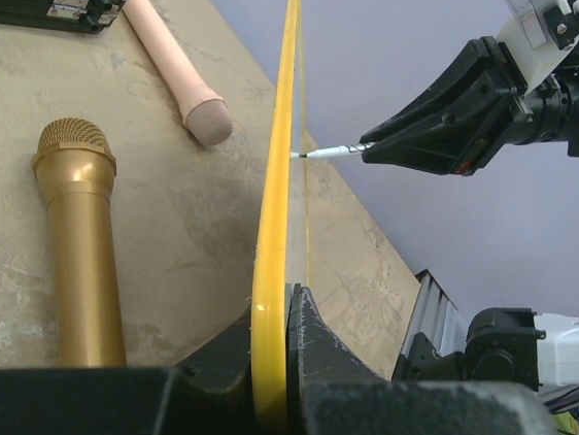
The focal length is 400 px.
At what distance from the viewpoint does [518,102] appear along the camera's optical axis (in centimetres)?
28.1

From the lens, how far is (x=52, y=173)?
253 millimetres

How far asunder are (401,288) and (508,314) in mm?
222

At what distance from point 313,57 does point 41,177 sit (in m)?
0.55

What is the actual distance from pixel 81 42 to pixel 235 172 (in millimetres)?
191

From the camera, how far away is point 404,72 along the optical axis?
0.65 metres

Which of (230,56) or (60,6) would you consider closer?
(60,6)

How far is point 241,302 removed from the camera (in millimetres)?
352

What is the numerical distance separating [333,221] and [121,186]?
1.047 ft

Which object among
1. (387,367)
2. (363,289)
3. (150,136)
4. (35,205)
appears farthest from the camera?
(363,289)

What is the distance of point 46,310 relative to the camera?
23.5 cm

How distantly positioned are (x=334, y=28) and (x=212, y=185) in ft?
1.36

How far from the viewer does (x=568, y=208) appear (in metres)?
0.60

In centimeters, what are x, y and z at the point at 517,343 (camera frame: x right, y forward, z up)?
(22.0, 37.0, -12.1)

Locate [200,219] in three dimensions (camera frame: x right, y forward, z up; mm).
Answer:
(-82, 374, -2)

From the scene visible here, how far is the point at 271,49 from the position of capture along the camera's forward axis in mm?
728

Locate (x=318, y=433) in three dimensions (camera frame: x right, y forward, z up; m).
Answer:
(0.003, 0.036, -0.020)

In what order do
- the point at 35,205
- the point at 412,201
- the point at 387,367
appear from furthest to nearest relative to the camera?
the point at 412,201 → the point at 387,367 → the point at 35,205

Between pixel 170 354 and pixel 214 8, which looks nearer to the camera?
pixel 170 354

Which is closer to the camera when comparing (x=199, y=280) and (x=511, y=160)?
(x=199, y=280)

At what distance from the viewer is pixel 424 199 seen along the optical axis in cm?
69.0

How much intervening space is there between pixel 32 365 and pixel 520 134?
14.25 inches

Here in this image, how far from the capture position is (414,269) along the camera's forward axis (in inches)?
28.83
